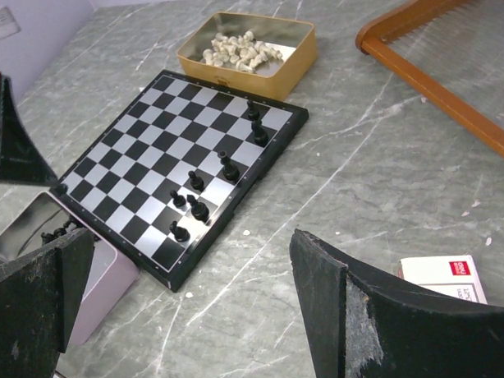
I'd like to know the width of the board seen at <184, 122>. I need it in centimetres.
27.7

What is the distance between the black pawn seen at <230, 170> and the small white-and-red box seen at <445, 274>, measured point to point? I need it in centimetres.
23.9

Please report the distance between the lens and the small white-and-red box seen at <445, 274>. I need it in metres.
0.285

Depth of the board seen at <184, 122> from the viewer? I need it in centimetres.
52.1

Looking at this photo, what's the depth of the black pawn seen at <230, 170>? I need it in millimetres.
433

